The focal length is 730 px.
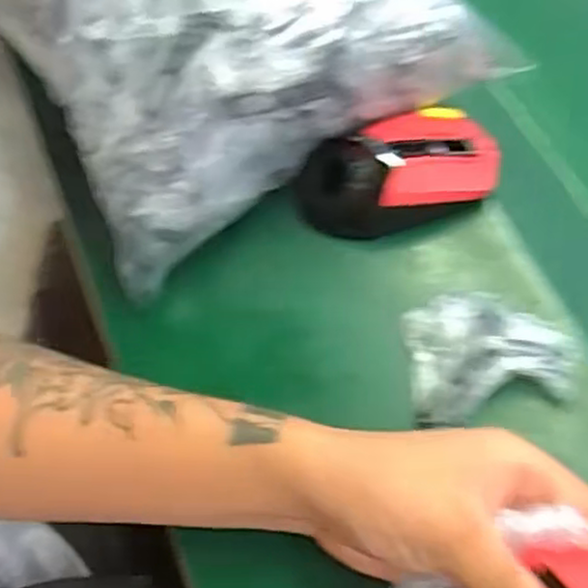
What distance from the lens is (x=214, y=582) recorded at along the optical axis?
0.357 meters

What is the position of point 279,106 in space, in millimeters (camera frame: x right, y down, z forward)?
(-7, -101, 403)

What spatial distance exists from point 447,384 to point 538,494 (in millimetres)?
89

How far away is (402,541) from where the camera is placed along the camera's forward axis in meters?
0.294

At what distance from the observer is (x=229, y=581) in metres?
0.357

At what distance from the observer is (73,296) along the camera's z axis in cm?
67.3

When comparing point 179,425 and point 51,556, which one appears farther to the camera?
point 51,556

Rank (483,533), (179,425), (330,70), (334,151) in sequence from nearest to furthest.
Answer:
(483,533)
(179,425)
(330,70)
(334,151)

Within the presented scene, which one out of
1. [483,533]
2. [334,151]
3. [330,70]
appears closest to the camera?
[483,533]

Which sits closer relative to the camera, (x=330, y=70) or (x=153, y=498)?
(x=153, y=498)

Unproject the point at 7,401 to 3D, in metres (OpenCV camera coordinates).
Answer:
(-0.134, 0.051, 0.349)

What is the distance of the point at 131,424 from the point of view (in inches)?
13.52

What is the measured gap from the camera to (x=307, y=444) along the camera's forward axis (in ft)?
1.061

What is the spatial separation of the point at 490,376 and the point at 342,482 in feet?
0.373

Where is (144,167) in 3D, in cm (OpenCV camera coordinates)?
(-8.1, -6.9, 40.9)

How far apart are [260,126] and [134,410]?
0.169 meters

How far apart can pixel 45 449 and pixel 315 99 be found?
9.02 inches

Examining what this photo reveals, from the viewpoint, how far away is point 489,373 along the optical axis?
376 millimetres

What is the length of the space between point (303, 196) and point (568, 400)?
0.653 ft

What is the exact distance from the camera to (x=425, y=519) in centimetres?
28.7

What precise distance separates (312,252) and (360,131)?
7.9 cm

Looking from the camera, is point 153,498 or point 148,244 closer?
point 153,498

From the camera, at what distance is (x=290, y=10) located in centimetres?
38.7
